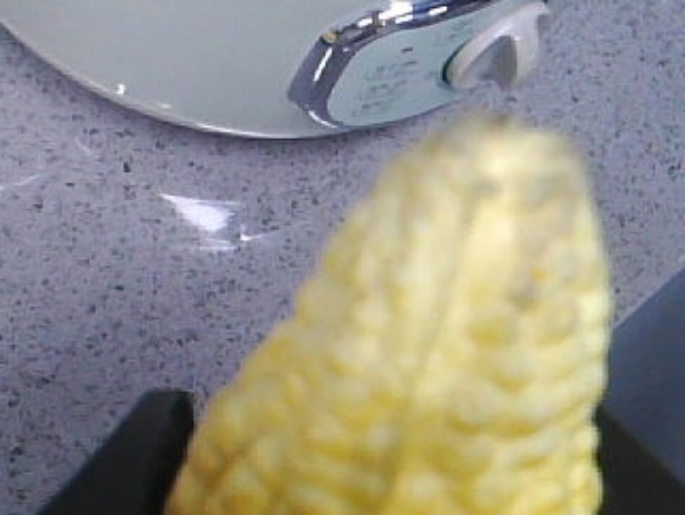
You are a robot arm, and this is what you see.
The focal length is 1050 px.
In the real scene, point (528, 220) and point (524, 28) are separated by 9.6 inches, point to point.
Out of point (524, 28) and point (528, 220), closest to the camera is point (528, 220).
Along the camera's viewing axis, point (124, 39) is 12.3 inches out.
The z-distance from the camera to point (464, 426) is 3.2 inches.
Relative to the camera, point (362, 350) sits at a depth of 3.3 inches.
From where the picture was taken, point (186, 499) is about 3.7 inches away.
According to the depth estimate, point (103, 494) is 3.6 inches from the camera.
